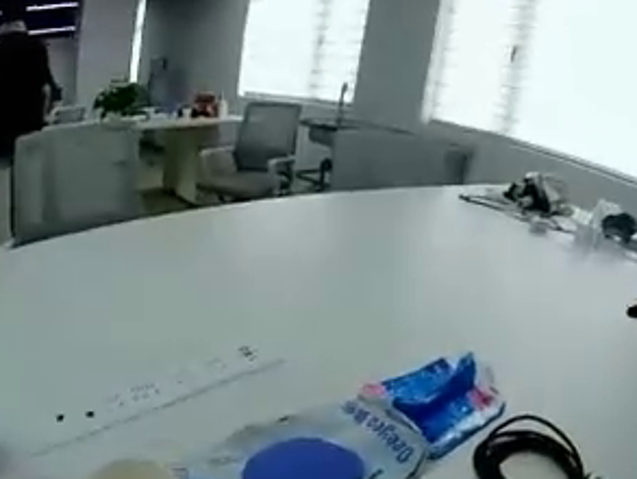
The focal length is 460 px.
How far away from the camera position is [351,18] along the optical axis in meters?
3.31

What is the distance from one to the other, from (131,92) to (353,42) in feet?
5.63

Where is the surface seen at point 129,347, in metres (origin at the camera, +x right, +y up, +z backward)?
(-0.233, -0.118, -0.513)

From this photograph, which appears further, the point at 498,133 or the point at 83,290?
the point at 498,133

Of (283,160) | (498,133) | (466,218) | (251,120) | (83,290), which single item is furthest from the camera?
(251,120)

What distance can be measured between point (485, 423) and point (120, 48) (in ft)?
19.85

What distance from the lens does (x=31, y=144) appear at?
1293 mm

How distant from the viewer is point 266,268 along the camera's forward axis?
75.6 centimetres

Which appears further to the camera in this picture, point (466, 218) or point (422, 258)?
point (466, 218)

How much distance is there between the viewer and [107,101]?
10.494ft

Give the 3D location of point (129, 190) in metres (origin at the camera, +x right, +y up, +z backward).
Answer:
(-0.650, 0.191, -1.485)

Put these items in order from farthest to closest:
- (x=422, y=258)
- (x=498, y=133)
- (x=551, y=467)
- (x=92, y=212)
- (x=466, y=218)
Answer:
(x=498, y=133) > (x=92, y=212) > (x=466, y=218) > (x=422, y=258) > (x=551, y=467)

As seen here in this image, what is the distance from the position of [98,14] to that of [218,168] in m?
3.53

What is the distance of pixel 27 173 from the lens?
4.238 feet

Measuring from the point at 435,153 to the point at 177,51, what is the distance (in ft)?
16.41

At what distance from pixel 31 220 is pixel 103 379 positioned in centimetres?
114.9

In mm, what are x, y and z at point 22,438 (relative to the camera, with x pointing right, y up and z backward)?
(-300, -169, -350)

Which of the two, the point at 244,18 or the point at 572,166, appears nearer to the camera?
the point at 572,166

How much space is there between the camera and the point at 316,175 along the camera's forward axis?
10.293 ft

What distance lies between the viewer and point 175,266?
29.36 inches

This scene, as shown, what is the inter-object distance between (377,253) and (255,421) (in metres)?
0.51

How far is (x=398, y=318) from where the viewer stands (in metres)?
0.63

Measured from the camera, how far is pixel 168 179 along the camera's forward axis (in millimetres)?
4185
